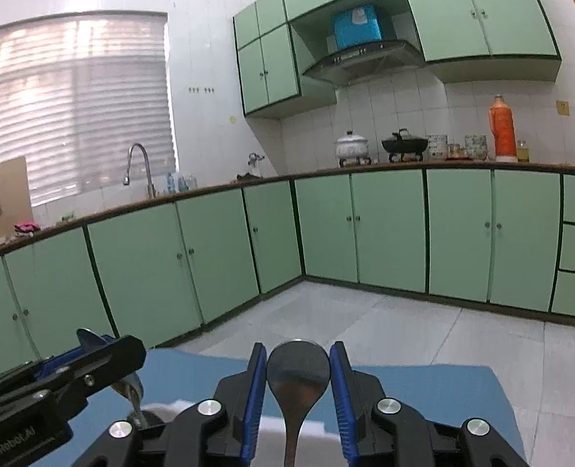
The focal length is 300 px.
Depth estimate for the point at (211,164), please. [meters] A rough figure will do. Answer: 2.2
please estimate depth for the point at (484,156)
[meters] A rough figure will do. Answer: 1.3
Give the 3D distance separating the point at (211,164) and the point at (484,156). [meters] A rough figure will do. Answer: 1.8
